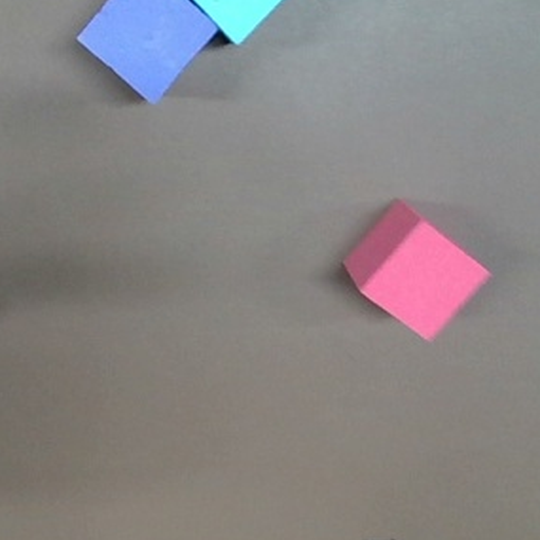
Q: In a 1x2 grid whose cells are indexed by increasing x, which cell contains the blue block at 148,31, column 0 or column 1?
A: Column 0
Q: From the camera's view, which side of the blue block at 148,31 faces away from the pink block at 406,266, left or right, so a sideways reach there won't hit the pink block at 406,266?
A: Left
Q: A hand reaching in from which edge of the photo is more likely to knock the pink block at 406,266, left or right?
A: Right
